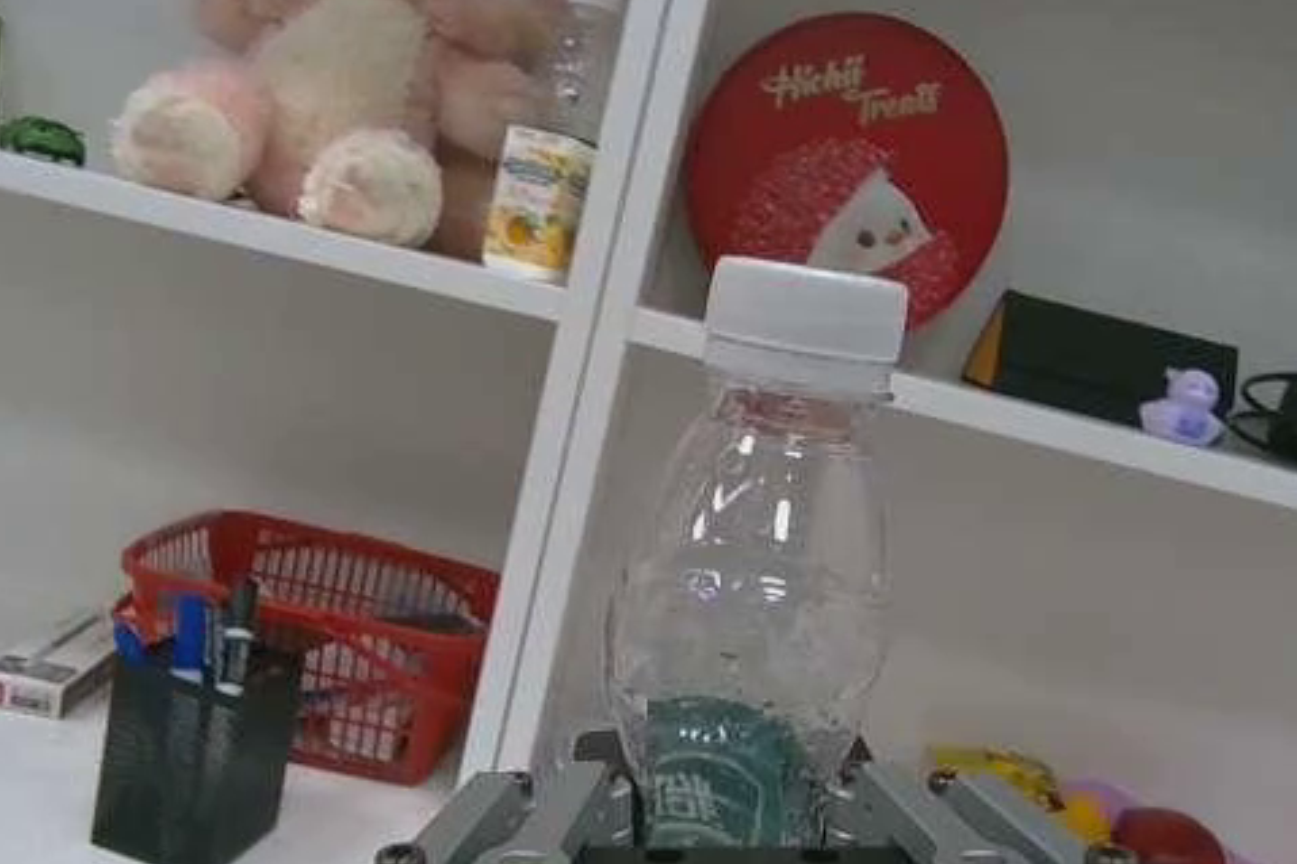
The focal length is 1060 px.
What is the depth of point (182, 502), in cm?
83.6
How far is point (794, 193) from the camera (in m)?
0.71
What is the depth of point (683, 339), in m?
0.57
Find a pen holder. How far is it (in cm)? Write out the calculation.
Pixel: (193, 767)
Opposite edges: (103, 747), (283, 774)
Apparent size = sqrt((283 - 103)**2 + (774 - 747)**2) = 182 px
Real size ~ 9.5 cm
Depth = focal length * real size / apparent size = 1060 * 9.5 / 182 = 55.3 cm
